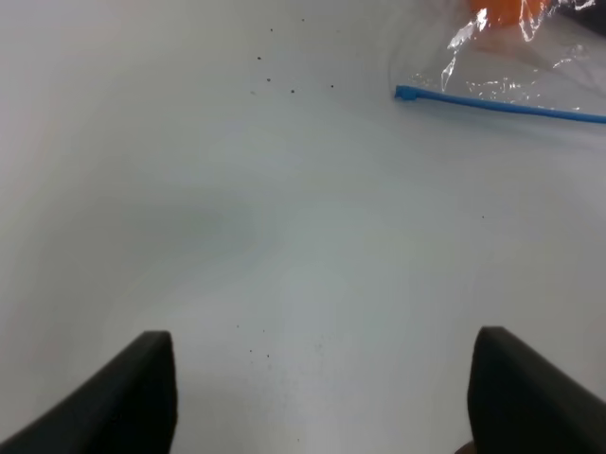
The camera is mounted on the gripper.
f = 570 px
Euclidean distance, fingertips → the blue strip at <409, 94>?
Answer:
0.371 meters
